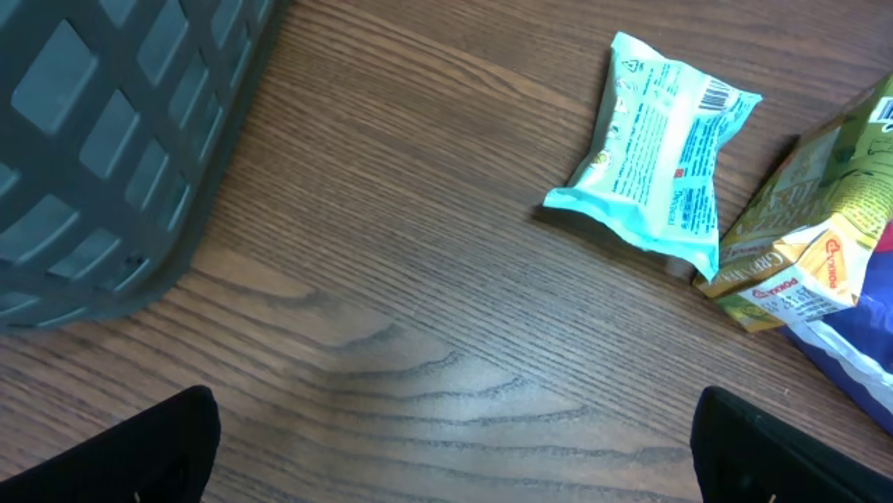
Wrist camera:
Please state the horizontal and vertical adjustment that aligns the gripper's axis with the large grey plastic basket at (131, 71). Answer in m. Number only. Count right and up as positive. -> (-0.085, 0.063)
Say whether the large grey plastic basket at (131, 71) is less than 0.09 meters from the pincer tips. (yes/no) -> No.
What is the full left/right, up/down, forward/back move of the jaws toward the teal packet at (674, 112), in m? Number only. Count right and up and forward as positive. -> (0.118, 0.035, 0.172)
